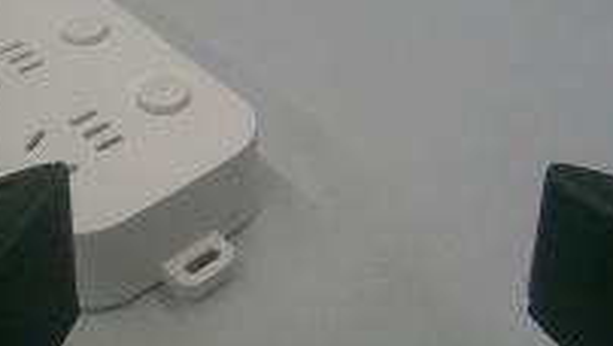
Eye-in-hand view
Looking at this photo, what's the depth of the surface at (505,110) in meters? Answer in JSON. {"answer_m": 0.244}
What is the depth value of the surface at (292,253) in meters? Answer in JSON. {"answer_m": 0.189}
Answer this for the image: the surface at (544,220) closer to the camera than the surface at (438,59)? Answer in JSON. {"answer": true}
